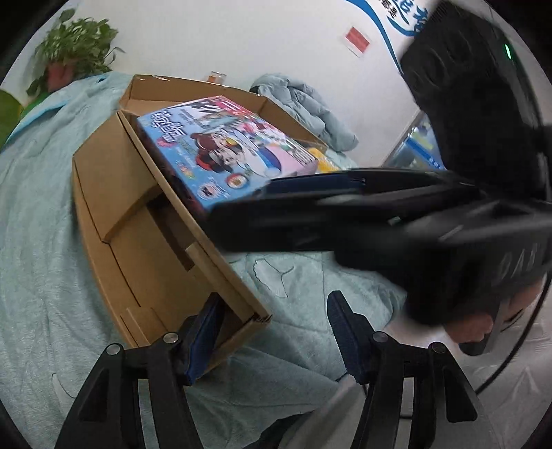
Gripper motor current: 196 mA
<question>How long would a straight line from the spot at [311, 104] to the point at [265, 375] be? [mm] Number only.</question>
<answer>955</answer>
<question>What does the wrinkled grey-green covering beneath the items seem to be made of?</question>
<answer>It seems to be made of fabric.</answer>
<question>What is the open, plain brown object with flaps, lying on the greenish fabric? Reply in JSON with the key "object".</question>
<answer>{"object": "cardboard box"}</answer>
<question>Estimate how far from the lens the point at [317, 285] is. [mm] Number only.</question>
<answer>267</answer>
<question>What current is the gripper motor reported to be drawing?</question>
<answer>The gripper motor is drawing 196 mA.</answer>
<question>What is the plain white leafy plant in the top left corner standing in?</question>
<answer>The leaves are green, not white; it's in a reddish-brown pot.</answer>
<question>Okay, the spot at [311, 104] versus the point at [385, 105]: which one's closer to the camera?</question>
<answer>spot at [311, 104]</answer>
